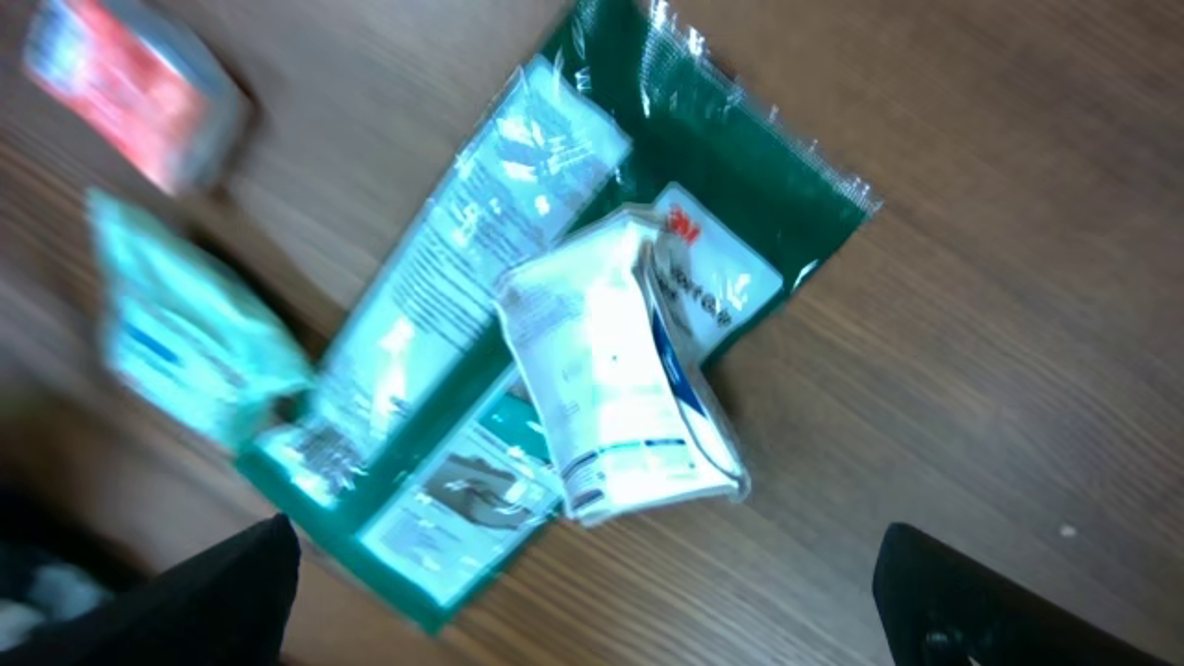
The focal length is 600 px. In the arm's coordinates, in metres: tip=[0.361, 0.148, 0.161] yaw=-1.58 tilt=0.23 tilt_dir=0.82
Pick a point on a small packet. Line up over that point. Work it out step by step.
Small packet: at (635, 424)
Where the gripper would land: (651, 323)
Offset right in the picture ≈ -0.006 m
Offset up in the picture ≈ -0.042 m
Picture right, in the arm's axes = (cos(yaw), sin(yaw)) = (cos(-1.58), sin(-1.58)) = (-0.009, -1.000)
Picture up, in the arm's axes = (-sin(yaw), cos(yaw)) = (1.000, -0.009)
Move = offset right × picture right + offset up × picture up = -0.006 × (-0.009, -1.000) + (-0.042) × (1.000, -0.009) = (-0.042, 0.006) m
Target = tip + move = (0.361, 0.148) + (-0.042, 0.006) = (0.319, 0.154) m
Distance to move = √((-0.042)² + 0.006²) = 0.042 m
Lined up before the move (within 0.02 m)? 0.042 ≥ 0.02, so no
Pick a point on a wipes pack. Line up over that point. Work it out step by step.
Wipes pack: at (618, 126)
Where the gripper would land: (651, 323)
Offset right in the picture ≈ -0.018 m
Offset up in the picture ≈ 0.073 m
Picture right, in the arm's axes = (cos(yaw), sin(yaw)) = (cos(-1.58), sin(-1.58)) = (-0.009, -1.000)
Picture up, in the arm's axes = (-sin(yaw), cos(yaw)) = (1.000, -0.009)
Move = offset right × picture right + offset up × picture up = -0.018 × (-0.009, -1.000) + 0.073 × (1.000, -0.009) = (0.073, 0.017) m
Target = tip + move = (0.361, 0.148) + (0.073, 0.017) = (0.434, 0.165) m
Distance to move = √(0.073² + 0.017²) = 0.075 m
Lined up before the move (within 0.02 m)? 0.075 ≥ 0.02, so no
